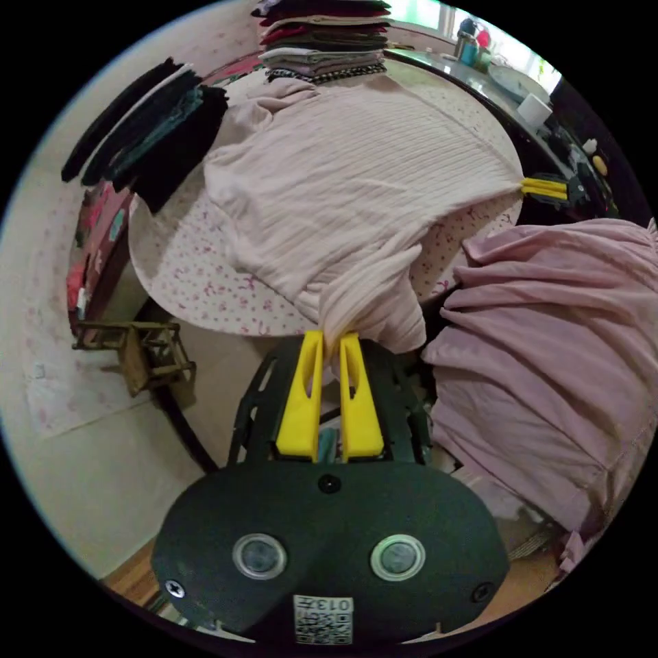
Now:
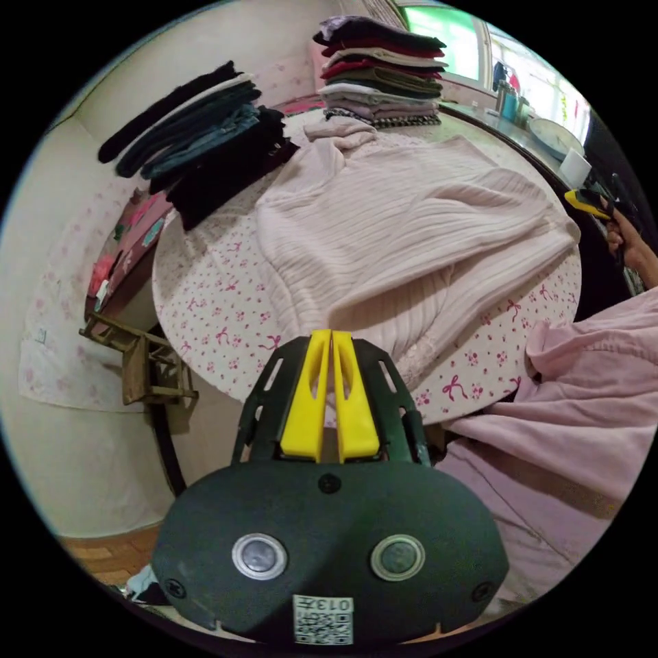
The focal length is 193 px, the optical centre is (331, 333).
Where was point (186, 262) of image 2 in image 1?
[161, 241]
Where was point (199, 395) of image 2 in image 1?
[196, 364]
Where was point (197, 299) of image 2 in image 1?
[180, 267]
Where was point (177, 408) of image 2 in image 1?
[180, 384]
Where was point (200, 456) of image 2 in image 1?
[213, 422]
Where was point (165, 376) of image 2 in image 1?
[160, 358]
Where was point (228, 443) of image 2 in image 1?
[234, 400]
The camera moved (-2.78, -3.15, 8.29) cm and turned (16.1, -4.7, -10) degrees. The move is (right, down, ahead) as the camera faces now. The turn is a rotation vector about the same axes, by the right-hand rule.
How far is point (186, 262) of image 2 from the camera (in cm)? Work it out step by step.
Match in image 1: (161, 241)
Lens distortion: too large to triangulate
Estimated depth: about 35.4 cm
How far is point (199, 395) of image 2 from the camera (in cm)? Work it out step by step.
Match in image 1: (196, 364)
Lens distortion: too large to triangulate
Estimated depth: about 111.8 cm
